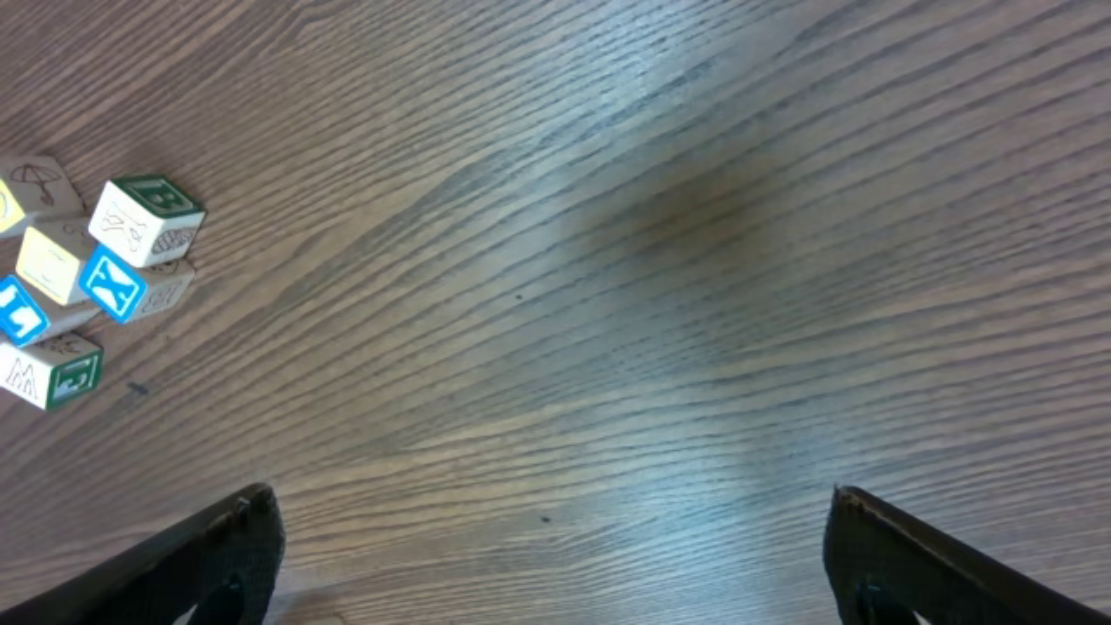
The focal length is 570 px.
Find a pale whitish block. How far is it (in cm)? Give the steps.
Position in the image: (59, 245)
Edges: (49, 295), (62, 222)
Span in the image = √((62 - 49)² + (295 - 222)²) = 74 px
Real span ≈ 3.7 cm
Depth = focal length × real span / span in the image = 570 × 3.7 / 74 = 28.5 cm
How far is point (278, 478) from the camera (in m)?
0.32
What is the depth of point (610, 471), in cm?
28.0
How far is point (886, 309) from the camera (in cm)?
23.1
